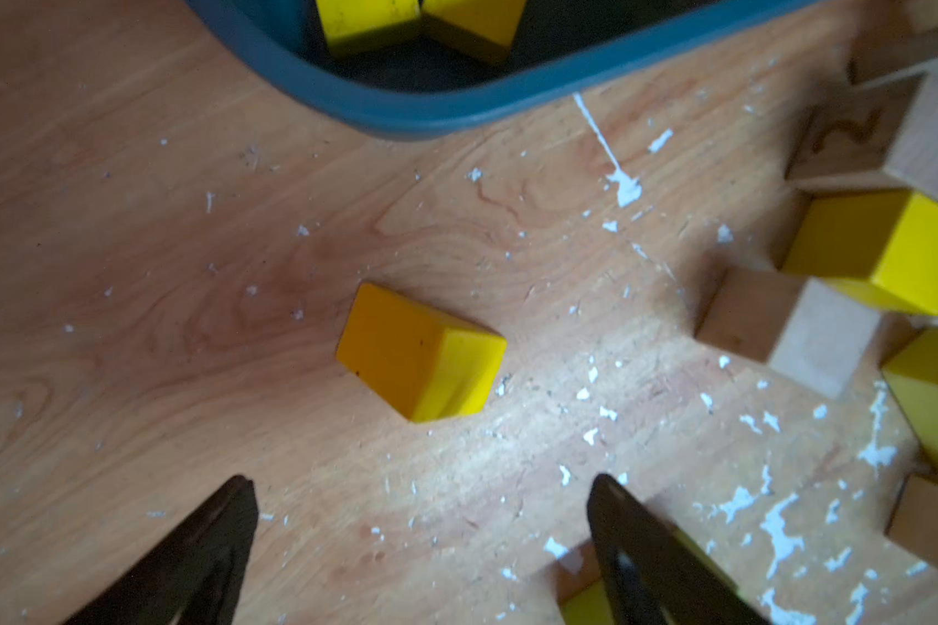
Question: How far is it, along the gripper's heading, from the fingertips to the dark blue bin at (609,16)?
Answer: 9.3 centimeters

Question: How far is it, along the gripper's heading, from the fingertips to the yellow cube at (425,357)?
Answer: 2.8 centimeters

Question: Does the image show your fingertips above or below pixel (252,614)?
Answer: above

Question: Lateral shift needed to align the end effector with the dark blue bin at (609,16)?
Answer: right: 6.7 centimeters

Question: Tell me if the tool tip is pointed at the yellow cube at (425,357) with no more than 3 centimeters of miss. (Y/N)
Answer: Y

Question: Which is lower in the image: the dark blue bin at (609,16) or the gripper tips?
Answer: the gripper tips

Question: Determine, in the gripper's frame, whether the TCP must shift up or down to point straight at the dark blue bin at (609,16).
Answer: up

